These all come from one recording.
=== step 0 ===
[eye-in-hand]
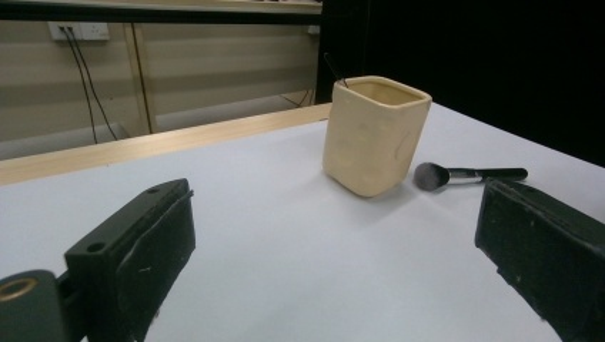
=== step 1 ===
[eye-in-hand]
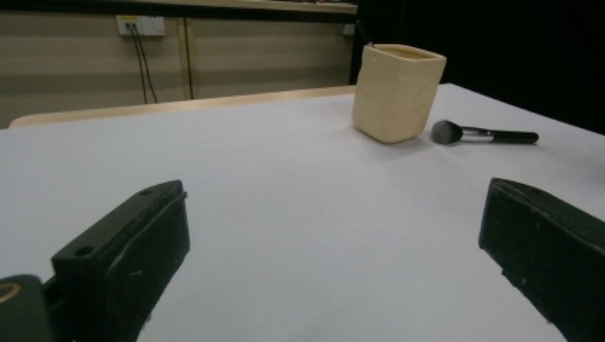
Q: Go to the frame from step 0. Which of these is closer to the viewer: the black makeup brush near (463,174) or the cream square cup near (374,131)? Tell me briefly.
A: The cream square cup.
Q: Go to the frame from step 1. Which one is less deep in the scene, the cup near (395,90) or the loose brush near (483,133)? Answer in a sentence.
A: The cup is closer to the camera.
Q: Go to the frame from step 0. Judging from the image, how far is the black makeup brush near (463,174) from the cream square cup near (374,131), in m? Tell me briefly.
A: approx 0.157m
